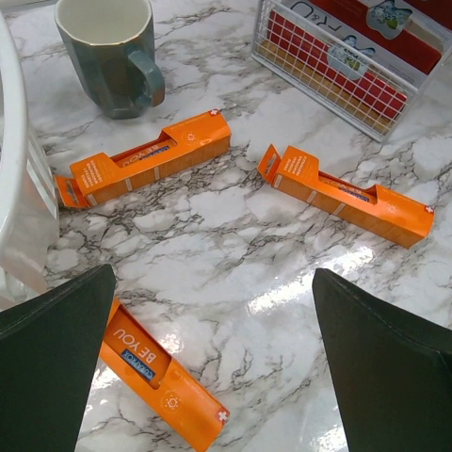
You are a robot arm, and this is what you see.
Q1. If x were measured leftward from the right edge, which of the grey-green ceramic mug and the image centre would have the higher x, the object or the centre?
A1. The object.

Q2. From the camera's perspective, if the gripper moves sideways to knock the grey-green ceramic mug aside, is the gripper side closest to the grey-green ceramic mug its left or right?
A2. Left.

